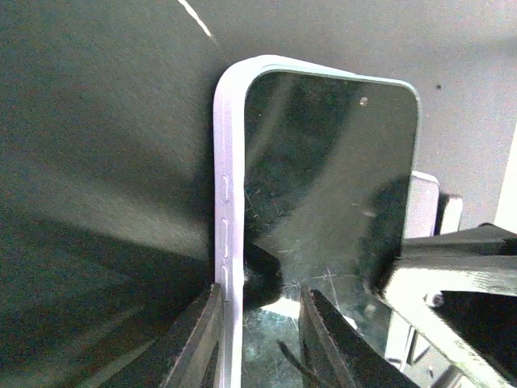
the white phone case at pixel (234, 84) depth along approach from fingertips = 1.3 cm
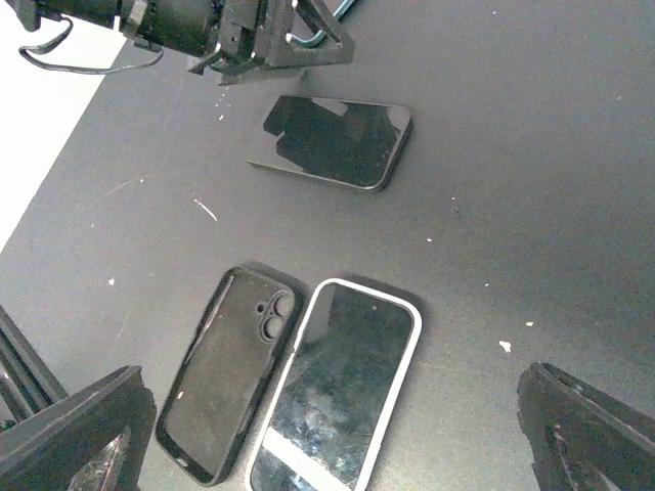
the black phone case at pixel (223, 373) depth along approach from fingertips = 16.1 cm
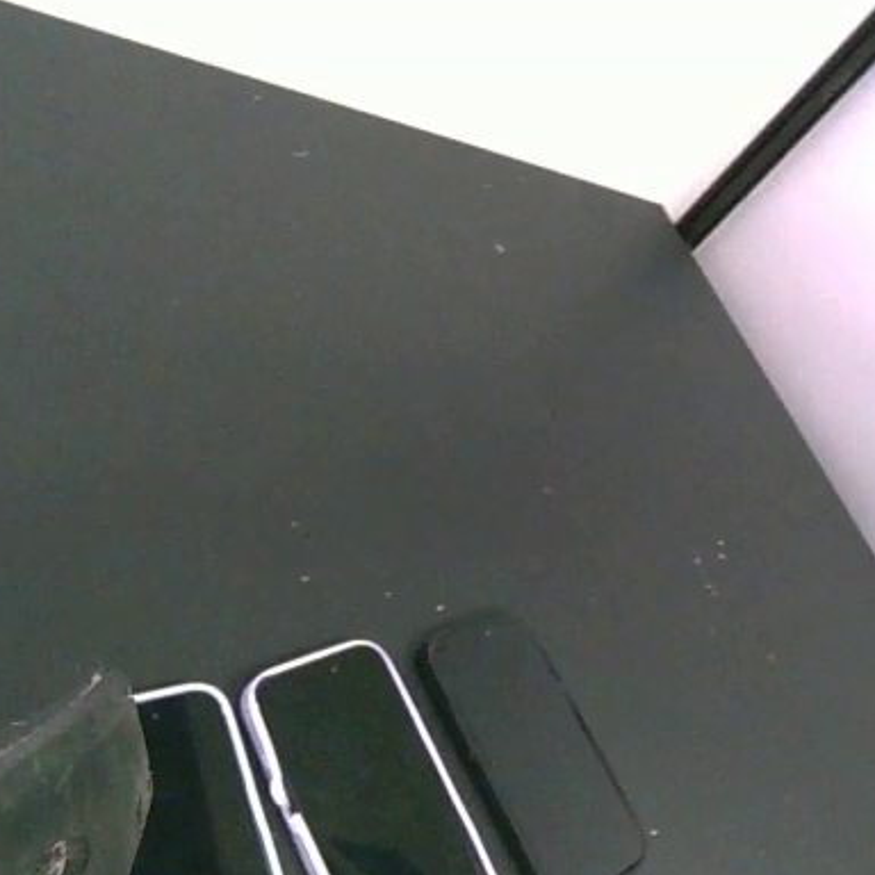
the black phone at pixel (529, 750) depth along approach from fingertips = 28.0 cm
